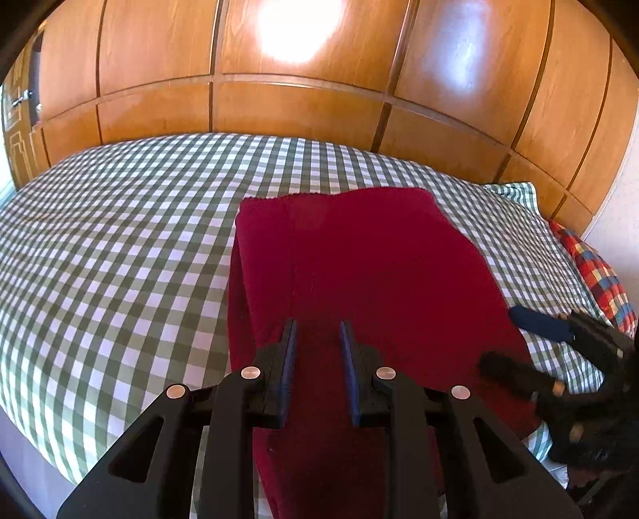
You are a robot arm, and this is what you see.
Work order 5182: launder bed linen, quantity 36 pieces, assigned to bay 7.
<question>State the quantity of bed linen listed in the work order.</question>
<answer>The work order lists 36 pieces of bed linen.</answer>
<question>How far back from the lens is the point at (274, 169)? Give it in centimeters.</question>
<answer>34.1</answer>
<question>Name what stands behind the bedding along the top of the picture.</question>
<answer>a wooden headboard</answer>
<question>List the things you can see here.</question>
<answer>There is a bed with a wooden panelled headboard, a green and white checked cloth, a folded dark red cloth, a multicoloured checked fabric, and black robot grippers.</answer>
<question>What's the camera's distance to the bed @ (120, 239)? Give it in centimeters.</question>
<answer>20.1</answer>
<question>which of the point at (305, 181) and the point at (197, 382) does the camera see from farther away</question>
<answer>point at (305, 181)</answer>
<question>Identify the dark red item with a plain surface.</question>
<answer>It is a folded piece of fabric.</answer>
